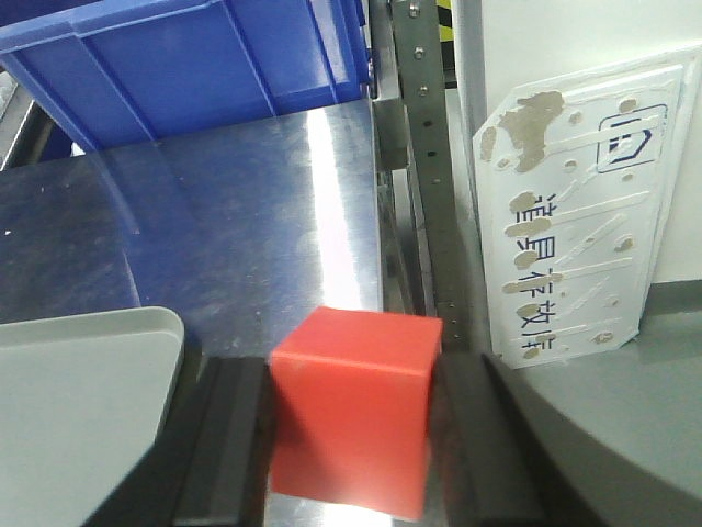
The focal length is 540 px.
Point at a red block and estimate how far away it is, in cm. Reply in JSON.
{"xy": [351, 412], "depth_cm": 10.8}
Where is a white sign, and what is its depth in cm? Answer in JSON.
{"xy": [581, 210], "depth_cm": 83.5}
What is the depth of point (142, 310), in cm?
35.4
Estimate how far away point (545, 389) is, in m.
1.089
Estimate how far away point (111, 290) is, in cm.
40.5
